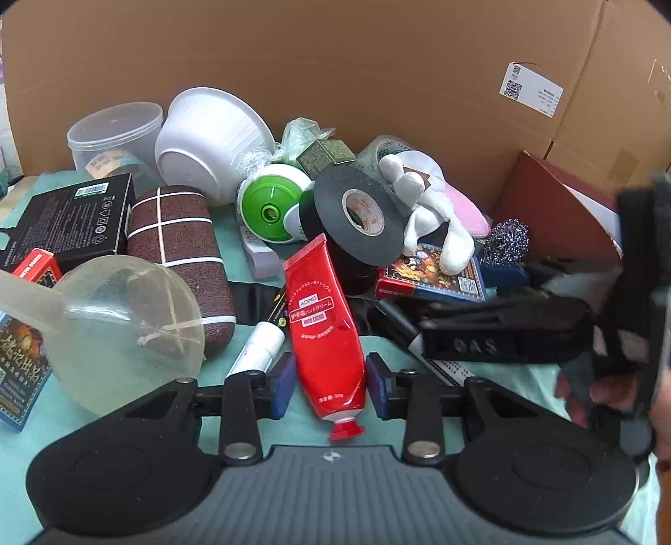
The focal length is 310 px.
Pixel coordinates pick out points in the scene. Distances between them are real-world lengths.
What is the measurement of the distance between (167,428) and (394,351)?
0.510 feet

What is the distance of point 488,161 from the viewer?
0.962 feet

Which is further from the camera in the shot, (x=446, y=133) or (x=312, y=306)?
(x=446, y=133)

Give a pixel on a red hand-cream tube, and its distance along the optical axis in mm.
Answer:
[324,330], 152 mm

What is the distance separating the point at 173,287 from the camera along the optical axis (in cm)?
14.4

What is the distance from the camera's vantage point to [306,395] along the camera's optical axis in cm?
14.9

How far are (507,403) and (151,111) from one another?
1.019ft

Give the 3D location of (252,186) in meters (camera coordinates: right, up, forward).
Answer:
(-0.055, 0.070, 0.208)

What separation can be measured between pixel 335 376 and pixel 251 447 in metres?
0.083

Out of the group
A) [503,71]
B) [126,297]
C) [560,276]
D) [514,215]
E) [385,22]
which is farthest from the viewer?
[514,215]

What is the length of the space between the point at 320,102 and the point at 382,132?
6.7cm

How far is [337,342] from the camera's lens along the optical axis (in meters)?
0.146

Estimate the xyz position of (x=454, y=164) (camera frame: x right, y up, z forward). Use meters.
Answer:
(0.134, 0.131, 0.298)

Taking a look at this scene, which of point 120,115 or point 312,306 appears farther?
point 120,115

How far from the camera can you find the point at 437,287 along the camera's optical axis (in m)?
0.217

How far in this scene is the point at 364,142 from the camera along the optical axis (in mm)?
280

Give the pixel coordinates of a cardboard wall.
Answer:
(336, 75)

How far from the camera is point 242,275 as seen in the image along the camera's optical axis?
211 mm

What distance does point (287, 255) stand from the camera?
233 millimetres

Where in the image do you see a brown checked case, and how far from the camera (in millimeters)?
[180,255], 164 millimeters
